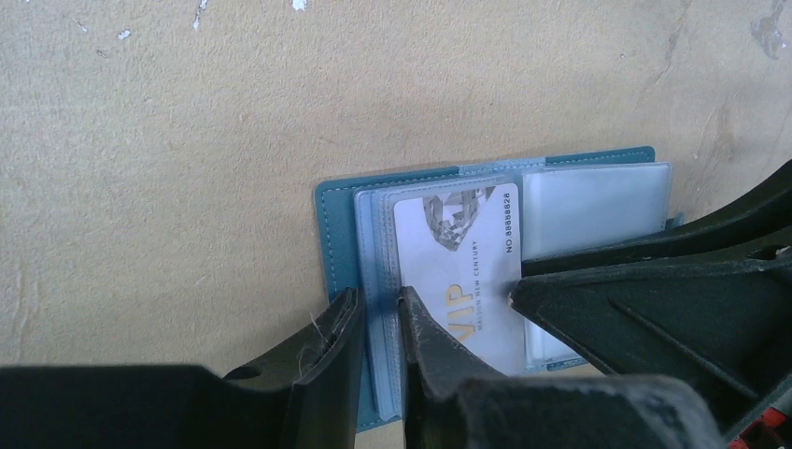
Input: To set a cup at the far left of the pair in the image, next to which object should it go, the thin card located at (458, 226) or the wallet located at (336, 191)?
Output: The wallet.
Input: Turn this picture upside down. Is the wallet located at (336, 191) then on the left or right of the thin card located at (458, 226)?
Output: Right.
